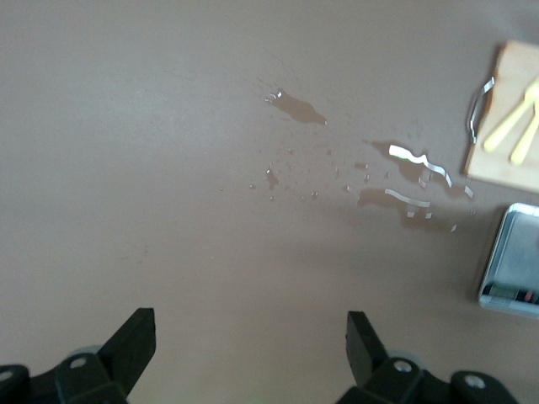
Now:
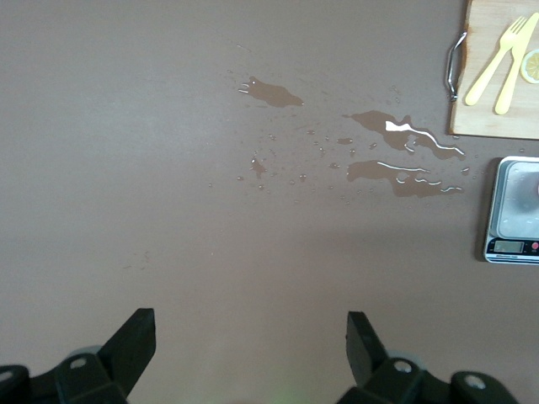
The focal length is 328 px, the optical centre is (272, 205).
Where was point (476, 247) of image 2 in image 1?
[471, 287]
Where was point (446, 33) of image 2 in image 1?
[475, 77]
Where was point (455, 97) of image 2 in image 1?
[474, 140]
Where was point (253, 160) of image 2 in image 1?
[268, 170]
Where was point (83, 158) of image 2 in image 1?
[97, 142]
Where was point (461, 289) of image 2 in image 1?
[450, 327]
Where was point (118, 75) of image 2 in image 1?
[146, 65]
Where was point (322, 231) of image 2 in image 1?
[325, 250]
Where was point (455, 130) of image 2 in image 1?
[469, 172]
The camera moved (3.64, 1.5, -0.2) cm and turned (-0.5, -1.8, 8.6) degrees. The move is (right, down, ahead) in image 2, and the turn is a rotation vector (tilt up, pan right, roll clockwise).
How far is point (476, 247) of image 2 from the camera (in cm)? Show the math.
Same point in image 1: (471, 287)
Lens distortion: small
Without the rotation = (471, 287) rotated by (0.5, 1.8, -8.6) degrees = (495, 254)
Disparity in x = 495 − 476 = 19 px
Pixels from centre = 495 − 272 = 223 px
Depth = (focal length × move right − pixels from centre × move ahead) ÷ disparity = (328 × 3.64 − 223 × (-0.2)) ÷ 19 = (1193.92 − (-44.6)) ÷ 19 = 1238.52 ÷ 19 = 65.2 cm
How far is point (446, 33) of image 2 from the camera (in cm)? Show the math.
Same point in image 1: (475, 77)
Lens distortion: small
Without the rotation = (475, 77) rotated by (0.5, 1.8, -8.6) degrees = (468, 41)
Disparity in x = 468 − 446 = 22 px
Pixels from centre = 468 − 272 = 196 px
Depth = (focal length × move right − pixels from centre × move ahead) ÷ disparity = (328 × 3.64 − 196 × (-0.2)) ÷ 22 = (1193.92 − (-39.2)) ÷ 22 = 1233.12 ÷ 22 = 56.1 cm
